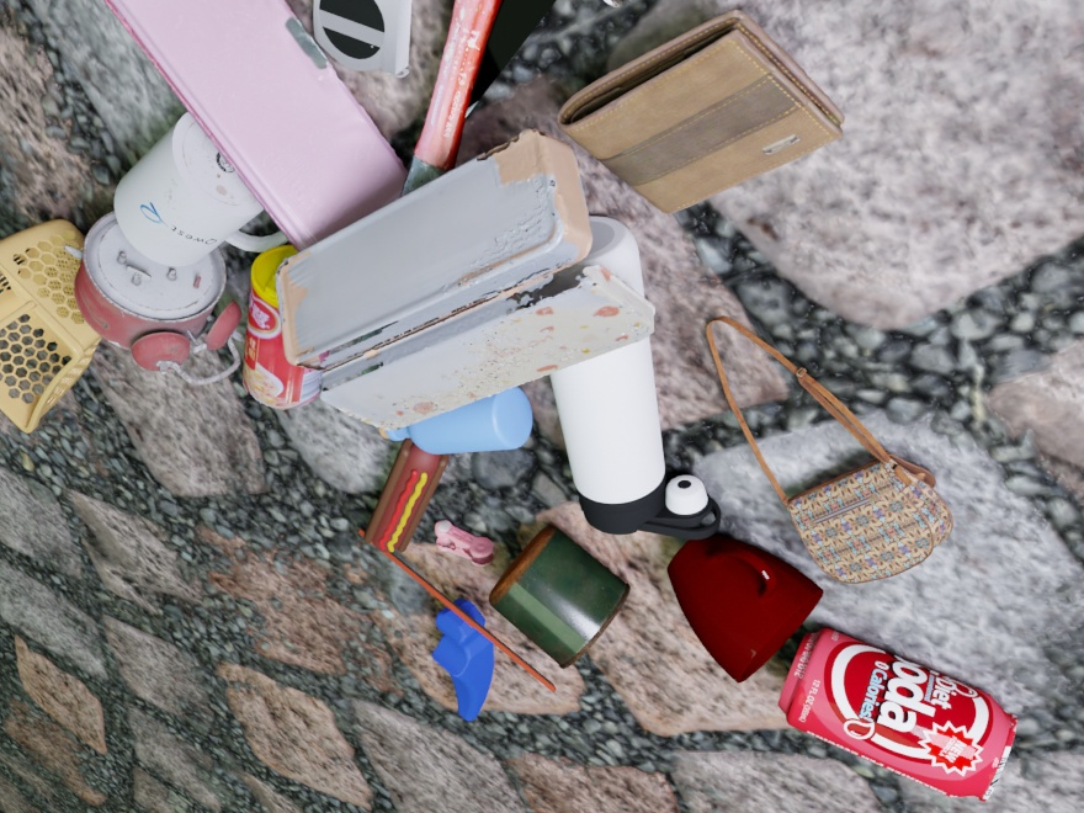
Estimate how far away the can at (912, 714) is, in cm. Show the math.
Edges: (790, 667), (1005, 760)
Physical size ≈ 16.2 cm
Apparent size = √((1005 − 790)² + (760 − 667)²) = 234 px
Focal length ≈ 1130 px
Depth = focal length × physical size ÷ apparent size = 1130 × 16.2 ÷ 234 = 78.2 cm
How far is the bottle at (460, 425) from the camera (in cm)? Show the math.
Edges: (387, 437), (524, 392)
Physical size ≈ 11.0 cm
Apparent size = √((524 − 387)² + (437 − 392)²) = 144 px
Depth = focal length × physical size ÷ apparent size = 1130 × 11.0 ÷ 144 = 86.3 cm
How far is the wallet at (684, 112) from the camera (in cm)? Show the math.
Edges: (605, 167), (801, 68)
Physical size ≈ 11.6 cm
Apparent size = √((801 − 605)² + (167 − 68)²) = 220 px
Depth = focal length × physical size ÷ apparent size = 1130 × 11.6 ÷ 220 = 59.6 cm
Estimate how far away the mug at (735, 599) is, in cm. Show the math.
Edges: (685, 543), (785, 642)
Physical size ≈ 9.7 cm
Apparent size = √((785 − 685)² + (642 − 543)²) = 141 px
Depth = focal length × physical size ÷ apparent size = 1130 × 9.7 ÷ 141 = 77.7 cm
